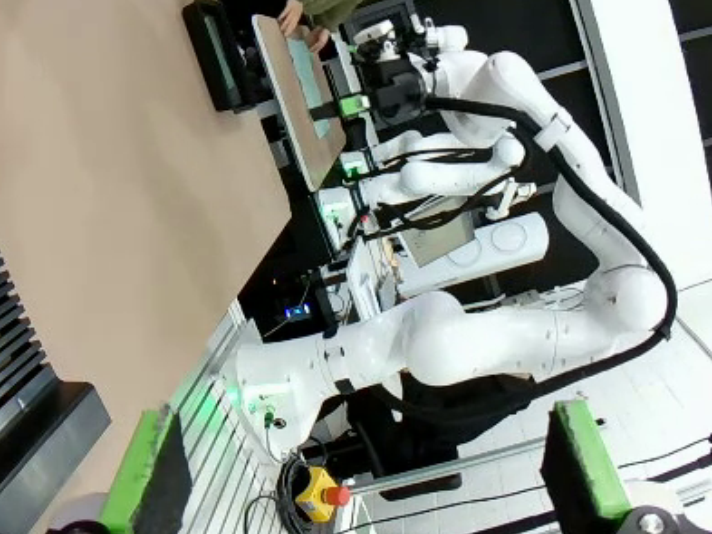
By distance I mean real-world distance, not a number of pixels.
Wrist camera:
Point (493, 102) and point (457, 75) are seventy-eight millimetres apart.
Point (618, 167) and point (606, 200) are four thousand two hundred nineteen millimetres apart.
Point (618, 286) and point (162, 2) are eight hundred three millimetres apart.
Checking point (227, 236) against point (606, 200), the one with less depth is point (227, 236).
